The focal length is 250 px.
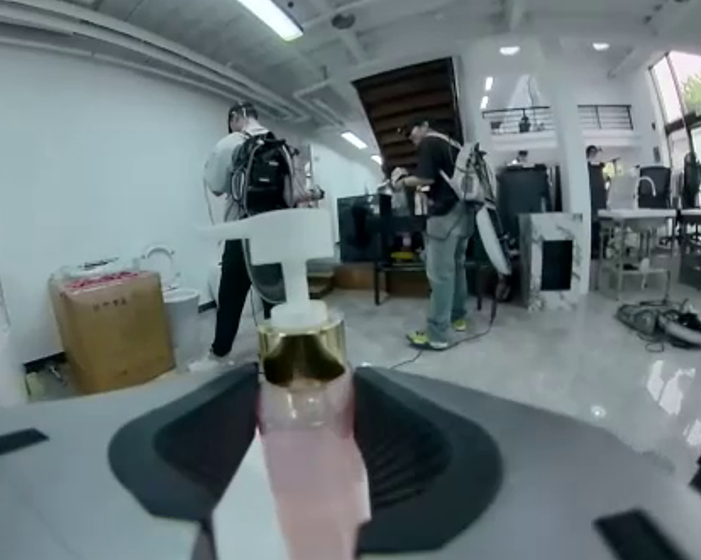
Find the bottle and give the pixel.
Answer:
(312, 457)

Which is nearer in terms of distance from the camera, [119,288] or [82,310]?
[82,310]

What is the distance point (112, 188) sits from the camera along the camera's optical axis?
4.906 feet

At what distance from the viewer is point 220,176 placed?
3.658 ft

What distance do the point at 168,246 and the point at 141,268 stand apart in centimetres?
48.9

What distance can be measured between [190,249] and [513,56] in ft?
14.395

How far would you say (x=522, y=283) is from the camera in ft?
7.598

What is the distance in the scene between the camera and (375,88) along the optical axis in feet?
9.708

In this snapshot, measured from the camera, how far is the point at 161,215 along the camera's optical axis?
6.455ft

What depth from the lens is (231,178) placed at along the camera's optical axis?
1097 mm

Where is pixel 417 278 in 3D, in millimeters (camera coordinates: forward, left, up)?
(2781, -727, 10)

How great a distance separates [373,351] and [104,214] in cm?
239.3

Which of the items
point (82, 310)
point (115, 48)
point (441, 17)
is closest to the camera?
point (82, 310)

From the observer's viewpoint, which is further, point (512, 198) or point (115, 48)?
point (512, 198)

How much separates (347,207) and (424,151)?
1.787 m

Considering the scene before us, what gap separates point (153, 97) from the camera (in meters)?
1.614

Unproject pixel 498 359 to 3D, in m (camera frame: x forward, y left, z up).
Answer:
(1.511, -0.922, -0.509)

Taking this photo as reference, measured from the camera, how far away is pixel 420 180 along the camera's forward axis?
150.5cm
